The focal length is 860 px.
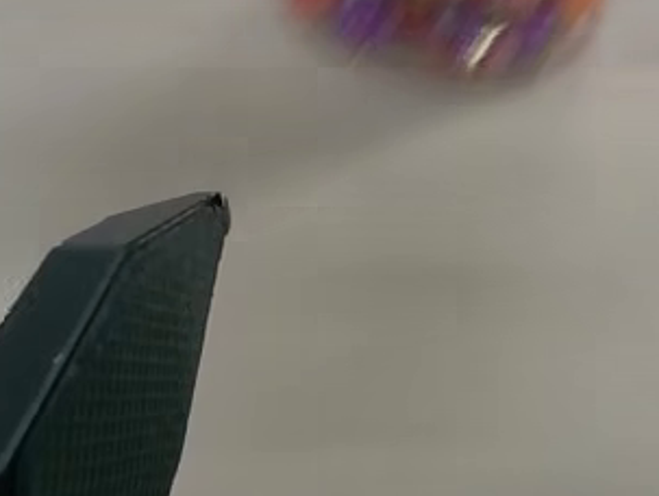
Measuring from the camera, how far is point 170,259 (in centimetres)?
8.8

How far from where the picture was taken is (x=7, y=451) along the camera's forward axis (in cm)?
6.1

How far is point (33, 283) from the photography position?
0.076 metres

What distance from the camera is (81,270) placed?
0.250 ft

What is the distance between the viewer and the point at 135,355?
7.8 cm

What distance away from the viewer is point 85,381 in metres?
0.069

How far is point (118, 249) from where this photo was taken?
0.258 feet

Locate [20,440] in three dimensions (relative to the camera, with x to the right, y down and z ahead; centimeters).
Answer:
(-2.0, 1.3, 6.2)

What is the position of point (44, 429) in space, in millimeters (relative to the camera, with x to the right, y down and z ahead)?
(-19, 12, 64)

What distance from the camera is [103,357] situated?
71 mm

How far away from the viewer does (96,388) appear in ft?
0.231
